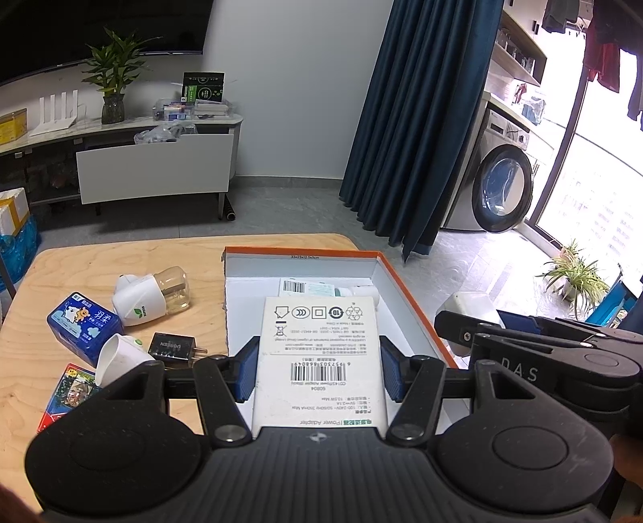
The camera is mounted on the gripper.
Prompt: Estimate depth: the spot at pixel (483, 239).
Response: 184.7 centimetres

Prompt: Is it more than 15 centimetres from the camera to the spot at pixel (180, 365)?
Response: yes

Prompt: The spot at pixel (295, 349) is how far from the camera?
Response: 13.5 centimetres

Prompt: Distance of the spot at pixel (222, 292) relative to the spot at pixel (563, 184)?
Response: 282.7 centimetres

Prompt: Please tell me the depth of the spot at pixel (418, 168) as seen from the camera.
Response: 118.9 centimetres

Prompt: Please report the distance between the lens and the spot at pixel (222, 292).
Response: 38.0 centimetres

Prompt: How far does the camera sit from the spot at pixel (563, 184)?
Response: 188.7 centimetres

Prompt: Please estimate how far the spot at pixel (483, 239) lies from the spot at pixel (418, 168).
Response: 98.2 centimetres

